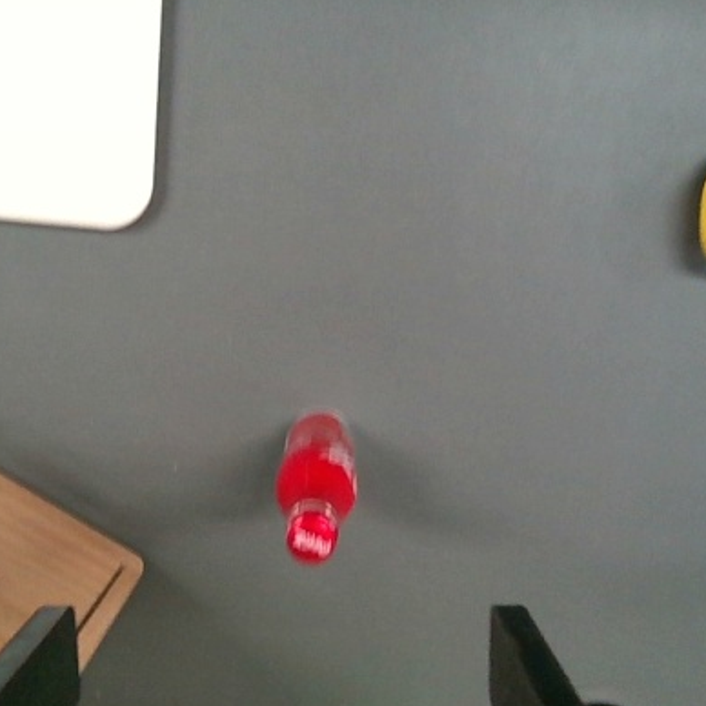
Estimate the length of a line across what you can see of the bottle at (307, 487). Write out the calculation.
Physical span ≈ 4.7 cm
Edges: (277, 487), (355, 487)
Span in the image = 355 − 277 = 78 px
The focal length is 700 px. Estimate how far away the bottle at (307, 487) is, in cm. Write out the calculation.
Distance = focal length × physical span / span in the image = 700 × 4.7 / 78 = 42.2 cm
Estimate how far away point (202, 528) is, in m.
0.564
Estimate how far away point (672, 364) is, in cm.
54.0
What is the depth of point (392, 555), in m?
0.568
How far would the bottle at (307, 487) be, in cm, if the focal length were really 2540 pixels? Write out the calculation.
Distance = focal length × physical span / span in the image = 2540 × 4.7 / 78 = 153.1 cm
